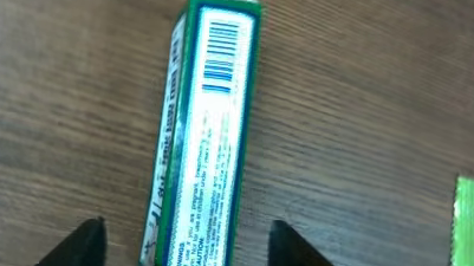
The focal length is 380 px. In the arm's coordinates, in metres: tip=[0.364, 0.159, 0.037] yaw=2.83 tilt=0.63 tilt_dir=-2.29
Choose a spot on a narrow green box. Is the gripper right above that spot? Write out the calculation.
Narrow green box: at (194, 200)
Spot straight below the gripper: (180, 233)
Gap right in the image ≈ 0.004 m
Gap up in the image ≈ 0.009 m
Image right, in the arm's axes = (cos(yaw), sin(yaw)) = (cos(2.83), sin(2.83)) = (-0.952, 0.307)
Image up, in the arm's axes = (-sin(yaw), cos(yaw)) = (-0.307, -0.952)
Move = gap right × image right + gap up × image up = 0.004 × (-0.952, 0.307) + 0.009 × (-0.307, -0.952) = (-0.007, -0.007) m
Target = tip + move = (0.364, 0.159) + (-0.007, -0.007) = (0.357, 0.152) m
Length of the move = √((-0.007)² + (-0.007)²) = 0.010 m
Lined up (within 0.02 m)? 0.010 < 0.02, so yes
